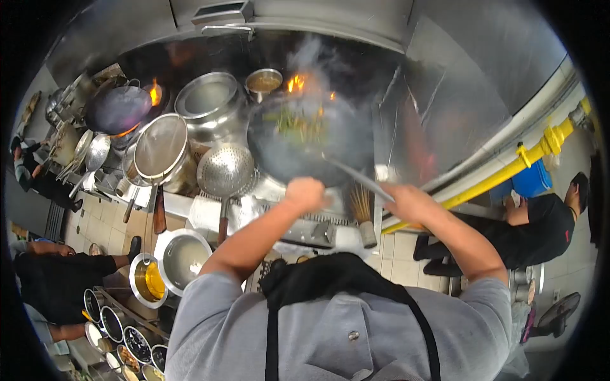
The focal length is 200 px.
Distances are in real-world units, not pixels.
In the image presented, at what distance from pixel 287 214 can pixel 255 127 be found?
1.171ft

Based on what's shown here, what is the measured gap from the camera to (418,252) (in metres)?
1.402

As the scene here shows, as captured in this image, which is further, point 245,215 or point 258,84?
point 258,84

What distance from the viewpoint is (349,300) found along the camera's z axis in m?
0.230

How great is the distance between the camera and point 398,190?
0.354 metres

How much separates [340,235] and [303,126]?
43.0 cm

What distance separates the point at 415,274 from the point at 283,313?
1573 millimetres

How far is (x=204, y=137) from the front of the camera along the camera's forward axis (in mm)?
815

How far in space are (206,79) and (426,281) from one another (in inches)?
82.54

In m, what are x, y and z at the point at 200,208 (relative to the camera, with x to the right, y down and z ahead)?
(-0.377, 0.038, 0.631)

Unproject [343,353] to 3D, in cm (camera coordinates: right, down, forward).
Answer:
(3.8, 15.3, 14.5)

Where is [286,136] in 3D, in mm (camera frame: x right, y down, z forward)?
(-73, -238, 729)

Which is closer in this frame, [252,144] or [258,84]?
[252,144]

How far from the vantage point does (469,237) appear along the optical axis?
10.33 inches

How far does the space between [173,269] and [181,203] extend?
11.86 inches

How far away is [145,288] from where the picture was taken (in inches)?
26.17

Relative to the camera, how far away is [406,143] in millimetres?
618

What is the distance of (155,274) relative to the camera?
72.7 cm

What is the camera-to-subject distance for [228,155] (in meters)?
0.750

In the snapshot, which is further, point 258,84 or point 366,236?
point 258,84

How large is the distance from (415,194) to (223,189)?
0.669 meters
